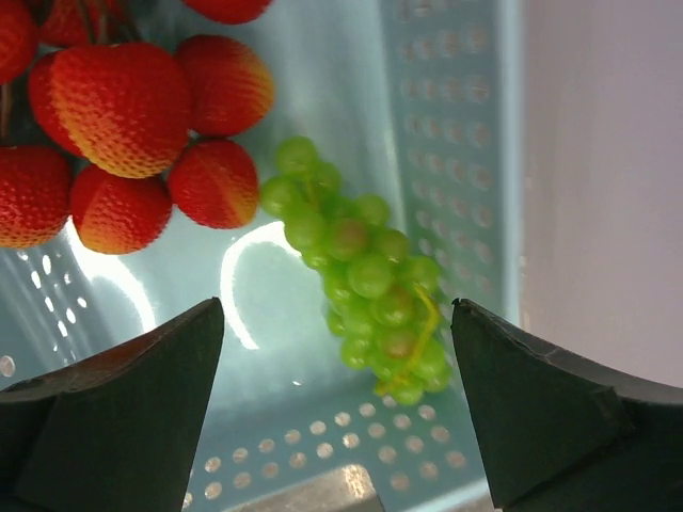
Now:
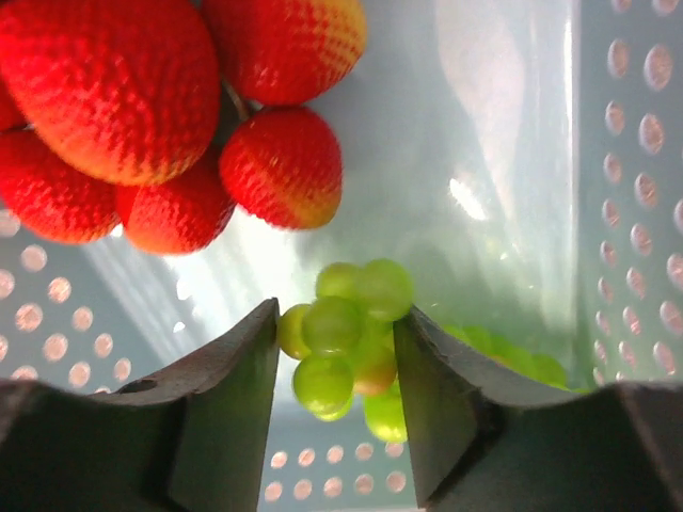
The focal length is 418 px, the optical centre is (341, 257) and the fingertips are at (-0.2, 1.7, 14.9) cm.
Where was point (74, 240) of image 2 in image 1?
[24, 240]
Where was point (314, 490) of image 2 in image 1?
[225, 488]
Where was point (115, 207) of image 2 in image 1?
[69, 209]
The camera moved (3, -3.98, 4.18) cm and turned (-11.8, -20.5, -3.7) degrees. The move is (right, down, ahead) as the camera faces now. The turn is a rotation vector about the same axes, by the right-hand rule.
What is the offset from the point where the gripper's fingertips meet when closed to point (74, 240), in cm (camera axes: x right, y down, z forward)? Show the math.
In image 1: (24, 240)
Lens distortion: small
Corrected for the turn = (24, 240) rotated by (11.8, 20.5, 3.7) degrees = (214, 148)
Disparity in x = 214 − 74 = 140 px
Pixels from centre = 214 − 341 = -127 px
Depth = (focal length × move right − pixels from centre × move ahead) / disparity = (418 × 3 − (-127) × 4.18) / 140 = (1254 − (-530.86)) / 140 = 1784.86 / 140 = 12.7 cm
Right of the camera = (x − centre x) × depth / focal length = (74 − 341) × 12.7 / 418 = -8.1 cm
Down from the camera = (y − centre y) × depth / focal length = (240 − 257) × 12.7 / 418 = -0.5 cm
From the fingertips = (right, down, depth) − fingertips = (-8.1, -0.5, 12.7) − (-0.2, 1.7, 14.9) = (-7.9, -2.2, -2.2) cm
Between the fingers? no
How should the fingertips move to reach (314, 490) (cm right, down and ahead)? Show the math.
In image 1: (225, 488)
Lens distortion: small
Corrected for the turn = (225, 488) rotated by (11.8, 20.5, 3.7) degrees = (371, 377)
Disparity in y = 377 − 490 = -113 px
Pixels from centre = 377 − 257 = 120 px
Depth = (focal length × move down − pixels from centre × move ahead) / disparity = (418 × (-3.98) − 120 × 4.18) / (-113) = (-1663.64 − 501.6) / (-113) = -2165.24 / (-113) = 19.2 cm
Right of the camera ≈ -1.2 cm
Down from the camera ≈ 10.9 cm
From the fingertips = (right, down, depth) − fingertips = (-1.2, 10.9, 19.2) − (-0.2, 1.7, 14.9) = (-1.0, 9.2, 4.3) cm
Between the fingers? no
